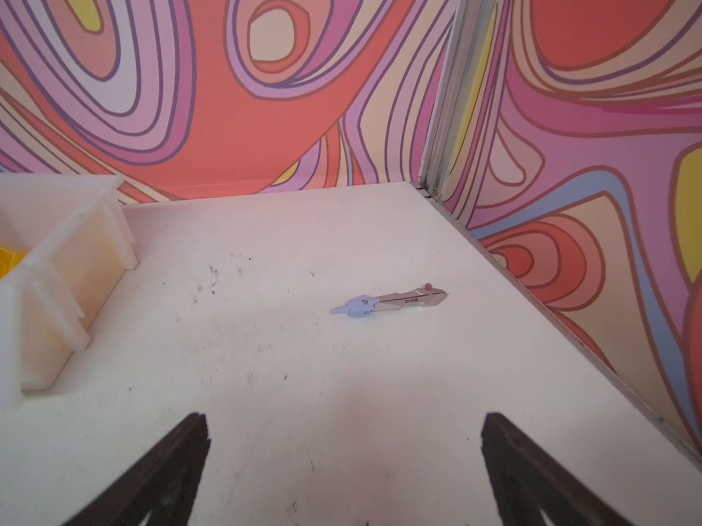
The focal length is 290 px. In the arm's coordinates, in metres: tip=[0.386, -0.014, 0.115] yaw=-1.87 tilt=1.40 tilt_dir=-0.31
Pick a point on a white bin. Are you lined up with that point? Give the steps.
White bin: at (39, 322)
Where the gripper would land if it went straight down: below the image
Gap right in the image ≈ -0.190 m
Gap up in the image ≈ 0.081 m
Image right, in the arm's axes = (cos(yaw), sin(yaw)) = (cos(-1.87), sin(-1.87)) = (-0.295, -0.956)
Image up, in the arm's axes = (-sin(yaw), cos(yaw)) = (0.956, -0.295)
Move = gap right · image right + gap up · image up = -0.190 · (-0.295, -0.956) + 0.081 · (0.956, -0.295) = (0.133, 0.158) m
New position = tip + move = (0.386, -0.014) + (0.133, 0.158) = (0.519, 0.144) m
Distance to move = √(0.133² + 0.158²) = 0.207 m
Lined up (within 0.02 m)? 0.207 ≥ 0.02, so no
